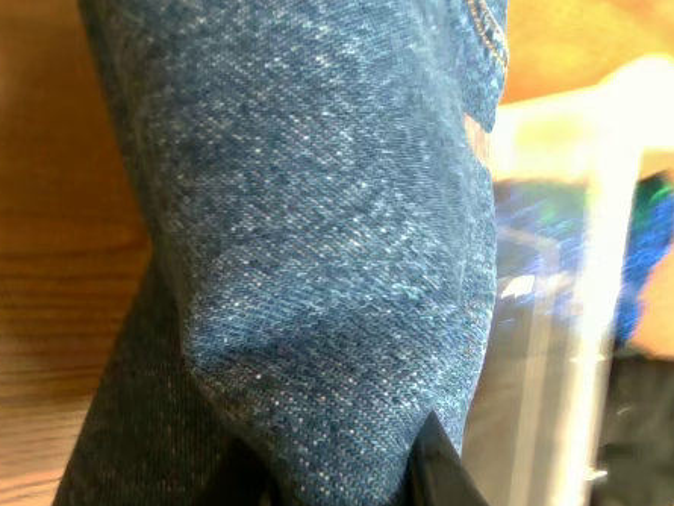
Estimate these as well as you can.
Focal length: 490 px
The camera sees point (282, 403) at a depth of 68 mm.
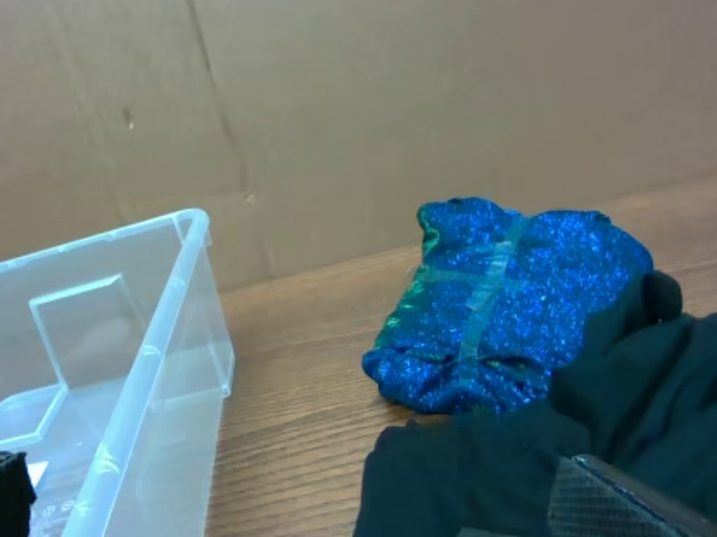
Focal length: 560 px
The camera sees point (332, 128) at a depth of 593 mm.
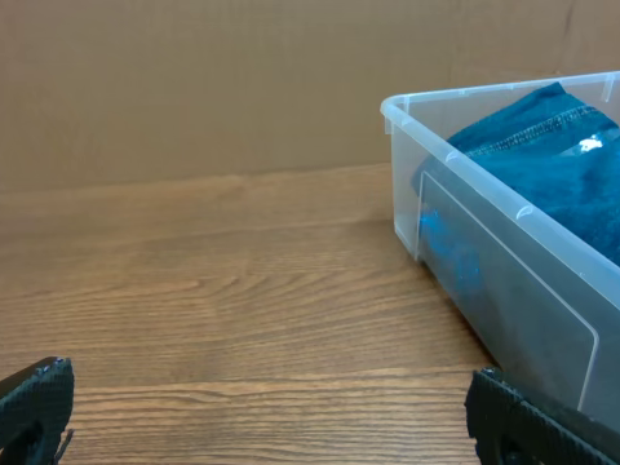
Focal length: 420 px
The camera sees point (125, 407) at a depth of 280 mm.
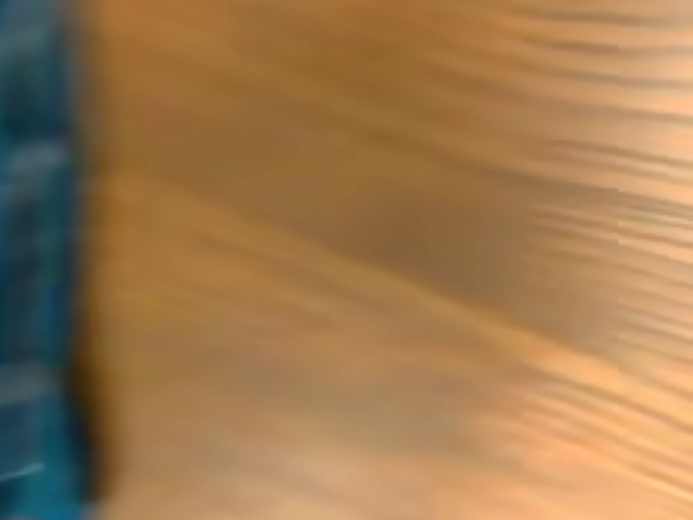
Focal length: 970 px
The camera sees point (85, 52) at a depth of 295 mm.
